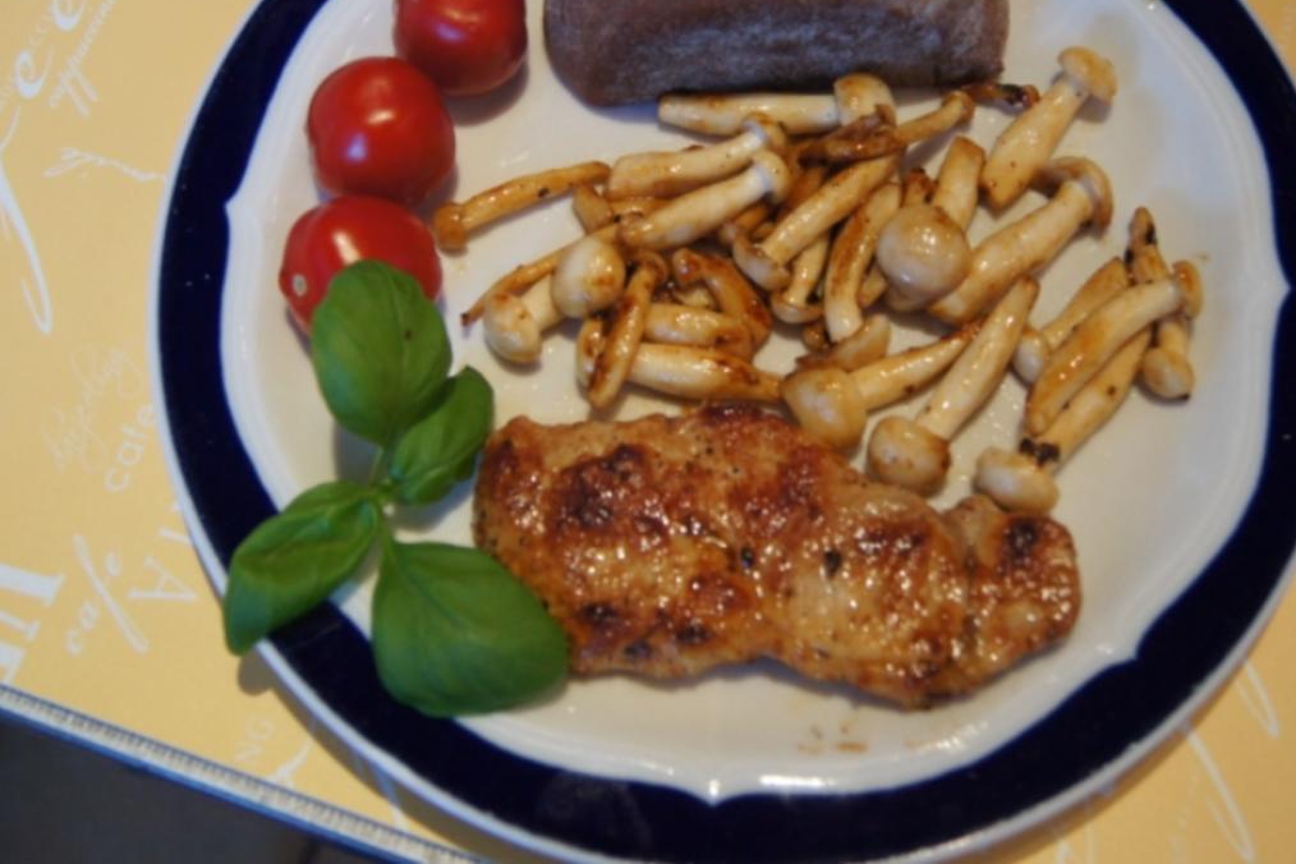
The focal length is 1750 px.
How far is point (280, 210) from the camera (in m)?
0.42
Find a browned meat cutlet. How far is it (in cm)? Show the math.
Position in the image: (764, 557)
Edges: (476, 497), (1074, 617)
Size in pixels = sqrt((1074 - 476)^2 + (617 - 497)^2) = 610 px
Physical size: about 13.0 cm
Depth = focal length * physical size / size in pixels = 1750 * 13.0 / 610 = 37.3 cm
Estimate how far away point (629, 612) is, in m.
0.37
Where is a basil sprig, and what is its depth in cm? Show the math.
Position in the image: (416, 464)
Edges: (348, 267), (440, 716)
Size in pixels = sqrt((440 - 348)^2 + (716 - 267)^2) = 458 px
Physical size: about 9.6 cm
Depth = focal length * physical size / size in pixels = 1750 * 9.6 / 458 = 36.7 cm
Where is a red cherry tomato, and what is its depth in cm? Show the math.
Position in the image: (350, 244)
Edges: (284, 262), (431, 234)
Size in pixels = sqrt((431 - 284)^2 + (262 - 234)^2) = 150 px
Physical size: about 3.5 cm
Depth = focal length * physical size / size in pixels = 1750 * 3.5 / 150 = 40.8 cm
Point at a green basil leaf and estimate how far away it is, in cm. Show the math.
Position in the image: (460, 632)
Edges: (377, 582), (554, 686)
Size in pixels = sqrt((554 - 377)^2 + (686 - 582)^2) = 205 px
Physical size: about 4.2 cm
Depth = focal length * physical size / size in pixels = 1750 * 4.2 / 205 = 35.9 cm
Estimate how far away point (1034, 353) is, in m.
0.41
